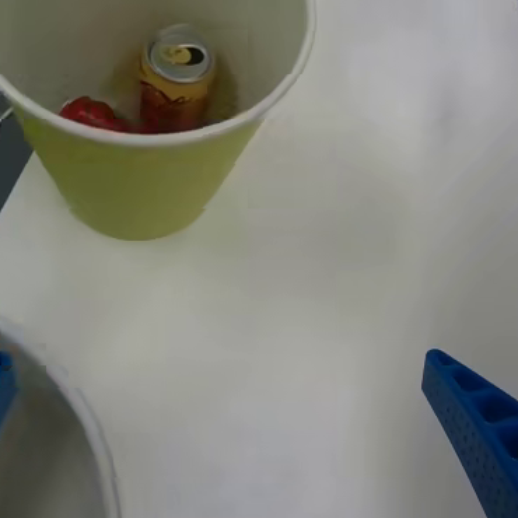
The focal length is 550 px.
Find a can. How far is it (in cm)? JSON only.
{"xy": [175, 76], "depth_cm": 42.9}
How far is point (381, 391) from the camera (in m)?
0.486
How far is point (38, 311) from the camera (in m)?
0.467
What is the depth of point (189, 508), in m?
0.426
